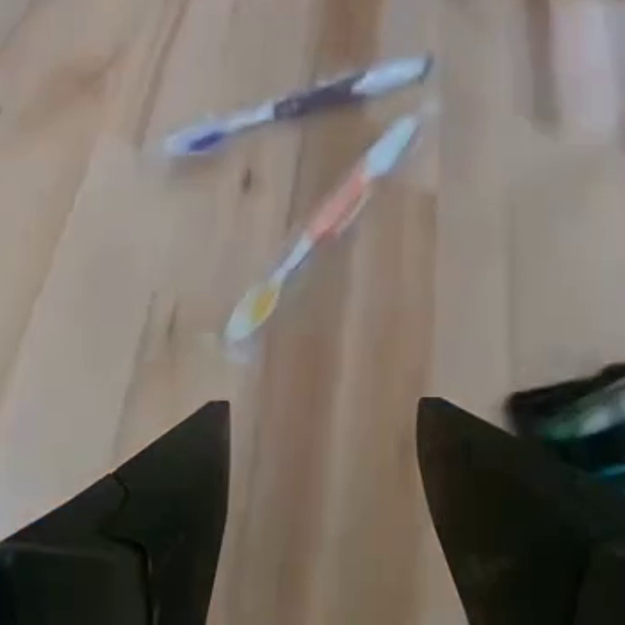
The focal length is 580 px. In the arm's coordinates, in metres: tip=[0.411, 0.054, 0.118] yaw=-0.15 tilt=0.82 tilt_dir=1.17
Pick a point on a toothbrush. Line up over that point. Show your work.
Toothbrush: pixel (394, 73)
Spot straight below the gripper: (221, 498)
Gap right in the image ≈ 0.093 m
Gap up in the image ≈ 0.243 m
Image right, in the arm's axes = (cos(yaw), sin(yaw)) = (cos(-0.15), sin(-0.15)) = (0.989, -0.149)
Image up, in the arm's axes = (-sin(yaw), cos(yaw)) = (0.149, 0.989)
Move = gap right · image right + gap up · image up = 0.093 · (0.989, -0.149) + 0.243 · (0.149, 0.989) = (0.128, 0.226) m
Goal = tip + move = (0.411, 0.054) + (0.128, 0.226) = (0.539, 0.280) m
Length of the move = √(0.128² + 0.226²) = 0.260 m
Already lined up (within 0.02 m)? 0.260 ≥ 0.02, so no
